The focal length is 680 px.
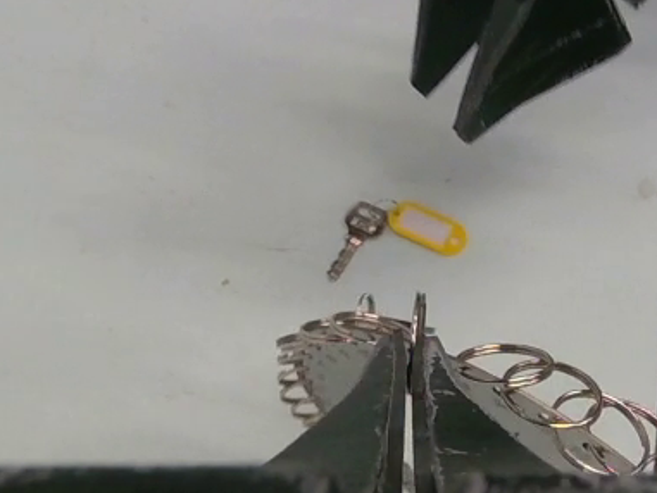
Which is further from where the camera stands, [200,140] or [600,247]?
[200,140]

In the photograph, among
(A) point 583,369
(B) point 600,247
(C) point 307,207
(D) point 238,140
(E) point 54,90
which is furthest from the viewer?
(E) point 54,90

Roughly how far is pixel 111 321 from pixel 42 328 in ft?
0.127

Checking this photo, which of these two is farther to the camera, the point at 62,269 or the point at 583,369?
the point at 62,269

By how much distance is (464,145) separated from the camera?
0.418 m

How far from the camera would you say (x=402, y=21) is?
468 mm

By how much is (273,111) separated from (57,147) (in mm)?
137

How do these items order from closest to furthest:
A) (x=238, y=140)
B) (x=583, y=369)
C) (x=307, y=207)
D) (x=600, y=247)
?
(x=583, y=369), (x=600, y=247), (x=307, y=207), (x=238, y=140)

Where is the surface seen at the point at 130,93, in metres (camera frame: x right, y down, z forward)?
(-0.128, -0.100, 0.464)

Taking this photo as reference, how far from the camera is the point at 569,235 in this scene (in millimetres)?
383

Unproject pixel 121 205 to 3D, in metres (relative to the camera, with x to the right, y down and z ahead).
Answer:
(-0.123, -0.024, 0.427)

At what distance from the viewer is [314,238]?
40.1 centimetres

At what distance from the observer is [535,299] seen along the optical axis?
36.8 cm

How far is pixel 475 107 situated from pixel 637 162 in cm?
17.7

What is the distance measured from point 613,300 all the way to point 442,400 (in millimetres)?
296

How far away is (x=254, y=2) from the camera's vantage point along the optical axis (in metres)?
0.490

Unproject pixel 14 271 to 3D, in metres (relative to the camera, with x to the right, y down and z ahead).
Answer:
(-0.180, 0.015, 0.415)

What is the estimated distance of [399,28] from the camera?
46.5 cm

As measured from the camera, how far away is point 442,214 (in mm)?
396

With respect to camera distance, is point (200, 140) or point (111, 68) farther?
point (111, 68)

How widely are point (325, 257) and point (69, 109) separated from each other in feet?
0.664

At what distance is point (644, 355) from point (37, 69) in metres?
0.428

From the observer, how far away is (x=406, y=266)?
1.268ft
